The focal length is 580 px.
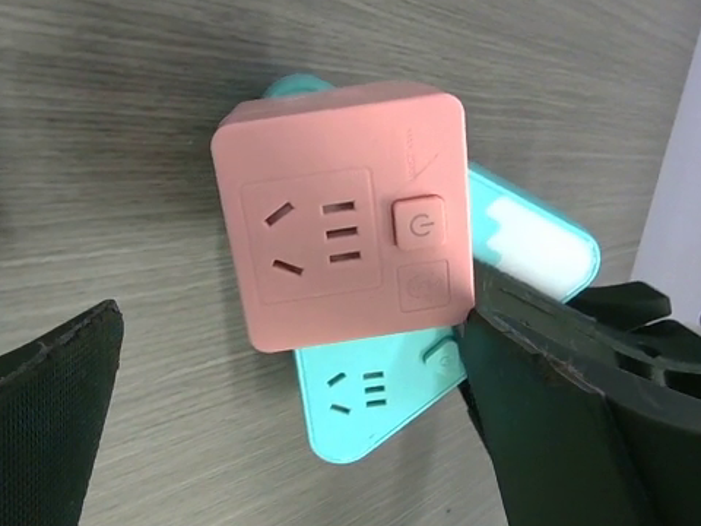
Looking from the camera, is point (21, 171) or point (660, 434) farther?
point (21, 171)

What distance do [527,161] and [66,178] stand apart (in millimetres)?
288

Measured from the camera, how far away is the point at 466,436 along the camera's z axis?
42.2cm

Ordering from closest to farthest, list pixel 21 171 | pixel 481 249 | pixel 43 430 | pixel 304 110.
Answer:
1. pixel 43 430
2. pixel 304 110
3. pixel 21 171
4. pixel 481 249

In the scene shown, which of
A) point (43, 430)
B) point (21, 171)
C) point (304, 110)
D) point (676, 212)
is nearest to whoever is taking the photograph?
point (43, 430)

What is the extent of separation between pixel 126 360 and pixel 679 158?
0.58m

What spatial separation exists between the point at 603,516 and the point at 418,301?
65mm

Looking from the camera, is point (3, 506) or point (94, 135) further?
point (94, 135)

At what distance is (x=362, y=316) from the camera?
0.467 ft

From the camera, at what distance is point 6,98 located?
14.9 centimetres

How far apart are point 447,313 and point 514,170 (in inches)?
9.47

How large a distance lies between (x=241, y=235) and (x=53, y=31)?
0.09 meters

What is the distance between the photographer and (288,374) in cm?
26.6

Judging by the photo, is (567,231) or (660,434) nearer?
(660,434)

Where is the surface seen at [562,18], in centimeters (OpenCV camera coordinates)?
(12.9, -14.9, 35.3)

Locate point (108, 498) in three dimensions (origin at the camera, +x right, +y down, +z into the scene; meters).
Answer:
(-0.091, 0.089, 0.212)

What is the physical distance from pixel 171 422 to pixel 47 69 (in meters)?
0.14

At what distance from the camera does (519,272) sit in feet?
0.69

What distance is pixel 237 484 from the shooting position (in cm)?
26.1

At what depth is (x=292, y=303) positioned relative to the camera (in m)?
0.14

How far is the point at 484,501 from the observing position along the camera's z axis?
485mm

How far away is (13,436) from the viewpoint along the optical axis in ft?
0.29

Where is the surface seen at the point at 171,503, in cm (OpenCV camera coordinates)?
(-7.5, 10.0, 23.6)
